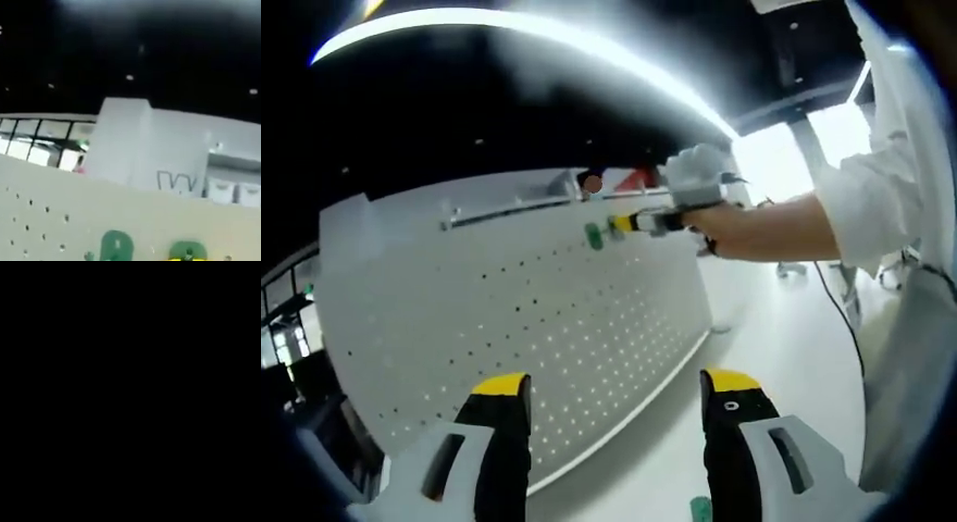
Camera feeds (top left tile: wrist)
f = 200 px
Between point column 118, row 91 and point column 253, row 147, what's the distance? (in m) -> 2.07
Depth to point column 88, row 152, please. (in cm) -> 283
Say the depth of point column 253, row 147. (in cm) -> 227
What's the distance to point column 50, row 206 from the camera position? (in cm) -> 16
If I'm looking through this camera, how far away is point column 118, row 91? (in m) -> 2.96
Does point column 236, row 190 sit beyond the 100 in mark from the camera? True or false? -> false
